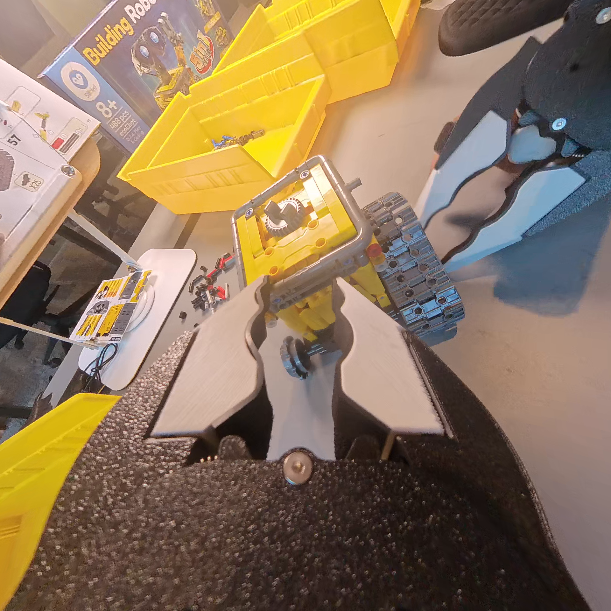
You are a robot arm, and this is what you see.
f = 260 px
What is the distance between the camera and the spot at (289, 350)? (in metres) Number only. 0.214
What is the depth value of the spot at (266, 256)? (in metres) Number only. 0.160
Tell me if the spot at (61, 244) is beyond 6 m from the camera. Nope
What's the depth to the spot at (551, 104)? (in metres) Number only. 0.143
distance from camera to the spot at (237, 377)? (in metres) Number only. 0.076
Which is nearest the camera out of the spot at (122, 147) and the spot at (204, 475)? spot at (204, 475)
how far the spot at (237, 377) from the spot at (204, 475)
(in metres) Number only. 0.028
